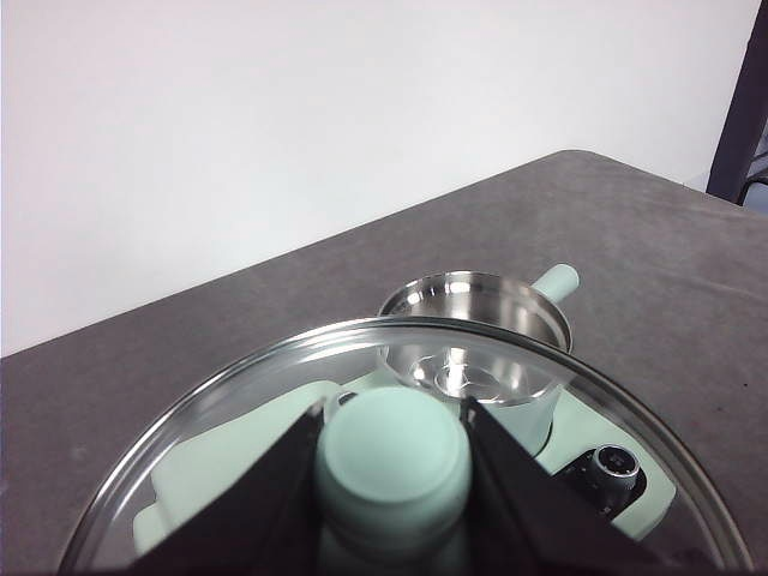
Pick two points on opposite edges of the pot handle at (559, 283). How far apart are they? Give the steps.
Physical size ≈ 2.9 cm
Edges: (547, 271), (569, 293)
Size in the image = √((569 - 547)² + (293 - 271)²) = 31 px
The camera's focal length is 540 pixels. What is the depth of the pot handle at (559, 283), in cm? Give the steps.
Distance = focal length × physical size / size in the image = 540 × 2.9 / 31 = 50.5 cm
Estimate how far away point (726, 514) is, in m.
0.13
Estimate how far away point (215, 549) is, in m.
0.07
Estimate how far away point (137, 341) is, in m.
0.65
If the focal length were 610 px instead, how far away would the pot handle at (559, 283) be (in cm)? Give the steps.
Distance = focal length × physical size / size in the image = 610 × 2.9 / 31 = 57.1 cm
